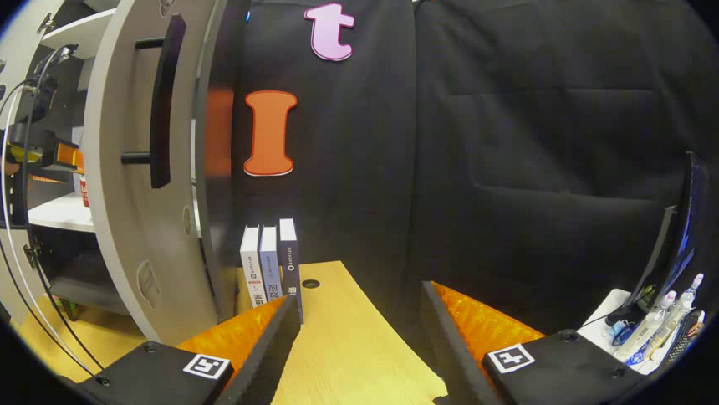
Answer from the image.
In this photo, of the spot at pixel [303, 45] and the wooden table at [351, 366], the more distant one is the spot at pixel [303, 45].
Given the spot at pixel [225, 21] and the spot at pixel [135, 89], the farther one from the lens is the spot at pixel [225, 21].
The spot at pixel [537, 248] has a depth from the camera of 74.6cm.
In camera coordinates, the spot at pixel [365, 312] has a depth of 74.4cm.
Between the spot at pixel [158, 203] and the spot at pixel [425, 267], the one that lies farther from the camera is the spot at pixel [425, 267].
